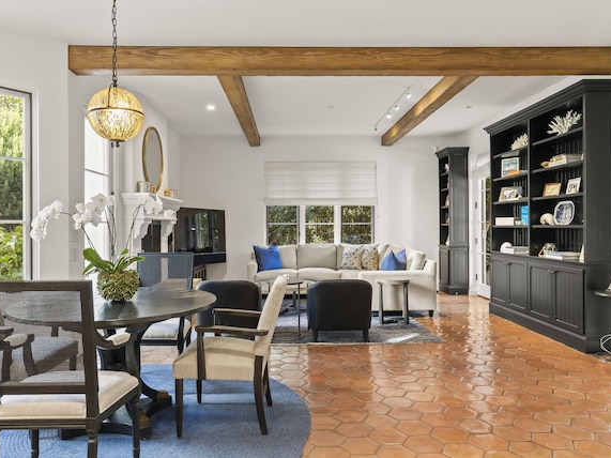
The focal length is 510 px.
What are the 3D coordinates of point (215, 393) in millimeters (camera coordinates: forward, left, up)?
(3598, 642, -1172)

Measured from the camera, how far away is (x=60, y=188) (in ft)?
14.1

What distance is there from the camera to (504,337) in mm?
5341

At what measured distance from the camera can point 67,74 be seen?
170 inches

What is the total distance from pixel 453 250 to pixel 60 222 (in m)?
6.29

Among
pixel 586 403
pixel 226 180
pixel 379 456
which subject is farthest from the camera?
pixel 226 180

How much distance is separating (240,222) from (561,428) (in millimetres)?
6893

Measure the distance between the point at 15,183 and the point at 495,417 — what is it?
3974 mm

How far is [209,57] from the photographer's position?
4315 millimetres

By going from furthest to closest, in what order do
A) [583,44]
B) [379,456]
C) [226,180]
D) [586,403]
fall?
1. [226,180]
2. [583,44]
3. [586,403]
4. [379,456]

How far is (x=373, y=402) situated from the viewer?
3.43 m

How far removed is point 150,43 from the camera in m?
4.24

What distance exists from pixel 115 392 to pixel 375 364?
2549mm

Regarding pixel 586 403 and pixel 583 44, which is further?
pixel 583 44

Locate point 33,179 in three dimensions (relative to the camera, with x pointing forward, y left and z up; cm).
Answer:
(418, 226, 41)

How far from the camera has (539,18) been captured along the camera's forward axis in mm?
3839

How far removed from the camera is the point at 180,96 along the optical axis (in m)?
6.21

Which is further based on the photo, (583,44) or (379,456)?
(583,44)

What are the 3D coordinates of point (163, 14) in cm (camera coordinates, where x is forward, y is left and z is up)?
(370, 105, 158)

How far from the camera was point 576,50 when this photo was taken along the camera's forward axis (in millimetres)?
4414

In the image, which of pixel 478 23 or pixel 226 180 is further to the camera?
pixel 226 180

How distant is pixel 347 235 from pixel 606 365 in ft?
17.9

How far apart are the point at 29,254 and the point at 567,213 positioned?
16.9 feet
